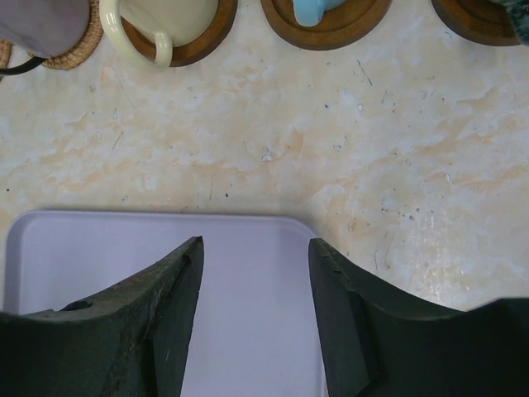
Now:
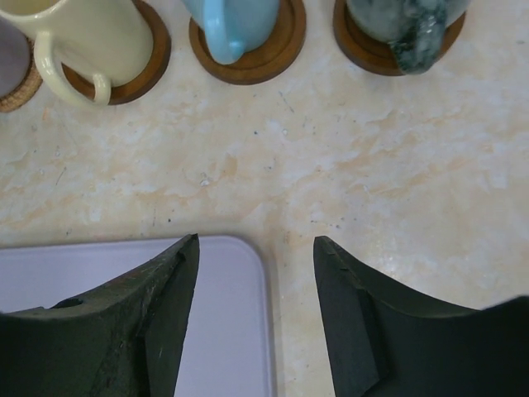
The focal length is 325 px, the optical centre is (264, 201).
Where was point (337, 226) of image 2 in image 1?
[410, 217]
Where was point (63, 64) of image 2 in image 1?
[123, 20]
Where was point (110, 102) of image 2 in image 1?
[171, 64]
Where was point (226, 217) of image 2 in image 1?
[287, 197]
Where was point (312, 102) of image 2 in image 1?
[395, 74]
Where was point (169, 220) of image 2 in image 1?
[227, 195]
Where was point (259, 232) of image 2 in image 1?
[322, 216]
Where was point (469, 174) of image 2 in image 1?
out of view
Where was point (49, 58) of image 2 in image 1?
[114, 14]
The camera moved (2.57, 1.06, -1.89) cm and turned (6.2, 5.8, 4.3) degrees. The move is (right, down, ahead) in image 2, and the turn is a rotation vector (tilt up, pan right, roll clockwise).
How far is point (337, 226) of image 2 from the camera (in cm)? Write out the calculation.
In image 1: (410, 217)
Lens distortion: small
Without the rotation = (410, 217) rotated by (-6.2, -5.8, -4.3) degrees = (375, 242)
Shift in x = 375 − 337 = 38 px
Pixels from centre = 375 − 264 = 111 px
Depth = (focal length × move right − pixels from centre × move ahead) ÷ shift = (325 × 2.57 − 111 × (-1.89)) ÷ 38 = (835.25 − (-209.79)) ÷ 38 = 1045.04 ÷ 38 = 27.5 cm
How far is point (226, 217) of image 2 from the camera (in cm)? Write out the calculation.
In image 1: (287, 197)
Lens distortion: small
Without the rotation = (287, 197) rotated by (-6.2, -5.8, -4.3) degrees = (255, 232)
Shift in x = 255 − 226 = 29 px
Pixels from centre = 255 − 264 = -9 px
Depth = (focal length × move right − pixels from centre × move ahead) ÷ shift = (325 × 2.57 − (-9) × (-1.89)) ÷ 29 = (835.25 − 17.01) ÷ 29 = 818.24 ÷ 29 = 28.2 cm
